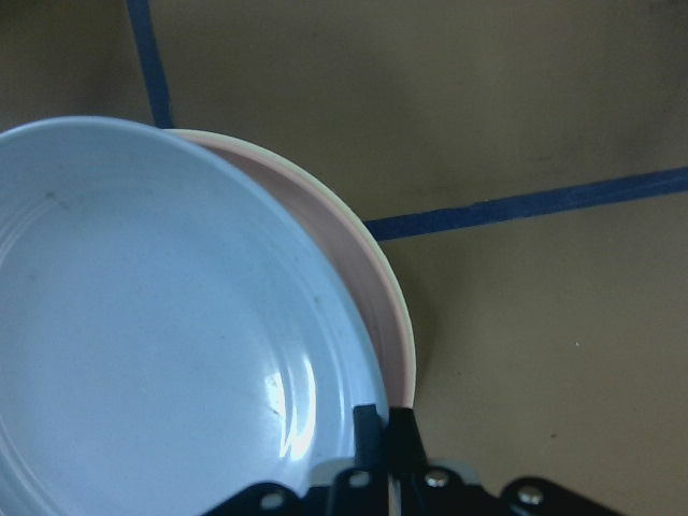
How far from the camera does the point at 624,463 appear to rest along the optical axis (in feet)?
0.76

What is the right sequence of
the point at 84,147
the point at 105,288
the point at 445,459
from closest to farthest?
the point at 445,459
the point at 84,147
the point at 105,288

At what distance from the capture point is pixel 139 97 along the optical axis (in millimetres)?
226

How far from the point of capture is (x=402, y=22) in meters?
0.21

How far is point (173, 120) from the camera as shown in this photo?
226mm

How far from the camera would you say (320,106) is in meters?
0.22

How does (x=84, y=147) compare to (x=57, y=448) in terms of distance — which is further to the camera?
(x=57, y=448)

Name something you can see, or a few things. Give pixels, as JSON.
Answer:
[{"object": "pink plate", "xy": [347, 278]}]

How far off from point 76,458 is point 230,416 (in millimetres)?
70

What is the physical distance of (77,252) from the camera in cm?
19.7

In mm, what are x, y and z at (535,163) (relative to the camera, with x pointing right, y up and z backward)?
(78, 38, -210)

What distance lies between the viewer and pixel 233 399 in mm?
202

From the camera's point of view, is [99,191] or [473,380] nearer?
[99,191]

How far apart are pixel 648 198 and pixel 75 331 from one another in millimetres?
244

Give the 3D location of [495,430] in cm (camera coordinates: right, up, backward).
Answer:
(6.8, -8.3, -23.5)

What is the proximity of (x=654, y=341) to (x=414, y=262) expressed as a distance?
11.1 centimetres

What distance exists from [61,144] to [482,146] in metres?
0.16

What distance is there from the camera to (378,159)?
0.22 metres
